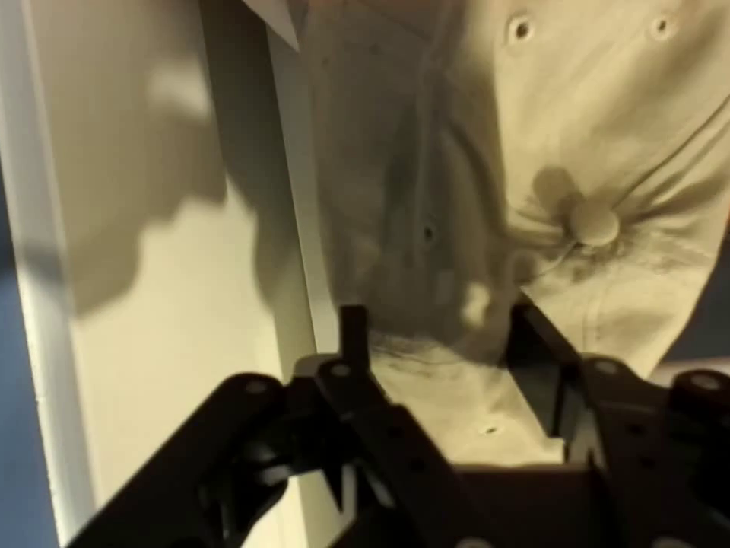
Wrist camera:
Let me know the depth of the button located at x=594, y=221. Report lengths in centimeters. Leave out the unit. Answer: 16.3
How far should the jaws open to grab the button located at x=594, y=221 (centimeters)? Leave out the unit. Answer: 1.4
